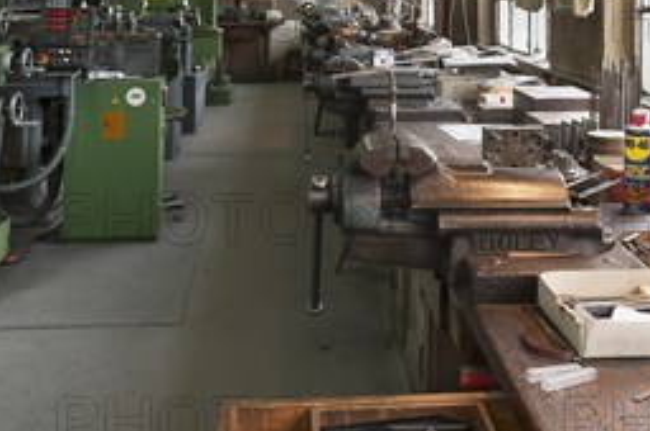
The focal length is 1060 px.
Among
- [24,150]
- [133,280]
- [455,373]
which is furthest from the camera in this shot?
[24,150]

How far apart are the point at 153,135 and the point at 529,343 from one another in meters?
3.66

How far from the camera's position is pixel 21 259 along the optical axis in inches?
185

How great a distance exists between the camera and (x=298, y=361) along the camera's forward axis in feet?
11.3

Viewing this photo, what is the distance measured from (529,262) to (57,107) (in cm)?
443

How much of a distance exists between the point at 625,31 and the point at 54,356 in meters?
2.82

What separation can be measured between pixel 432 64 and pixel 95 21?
1.84 m

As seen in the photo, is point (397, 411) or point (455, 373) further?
point (455, 373)

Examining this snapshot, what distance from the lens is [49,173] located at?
493 cm

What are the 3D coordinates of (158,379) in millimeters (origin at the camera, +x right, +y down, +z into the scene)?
(-520, 512, 3266)

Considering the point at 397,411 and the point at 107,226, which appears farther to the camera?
the point at 107,226

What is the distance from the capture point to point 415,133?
313cm

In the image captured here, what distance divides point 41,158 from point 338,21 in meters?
3.77

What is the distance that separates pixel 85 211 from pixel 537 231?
11.3ft

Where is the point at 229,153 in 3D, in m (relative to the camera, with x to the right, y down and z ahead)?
(-0.70, -0.45, 7.83)

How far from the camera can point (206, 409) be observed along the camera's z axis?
9.89 feet

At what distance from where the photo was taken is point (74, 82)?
4.93 meters

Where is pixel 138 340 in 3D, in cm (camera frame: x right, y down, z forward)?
(-65, 44, 364)

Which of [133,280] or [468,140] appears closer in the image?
[468,140]

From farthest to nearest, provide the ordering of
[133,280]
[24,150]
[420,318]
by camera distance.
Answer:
[24,150], [133,280], [420,318]

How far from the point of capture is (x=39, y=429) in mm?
2875

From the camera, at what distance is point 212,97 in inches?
422

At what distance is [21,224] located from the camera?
5.32 metres
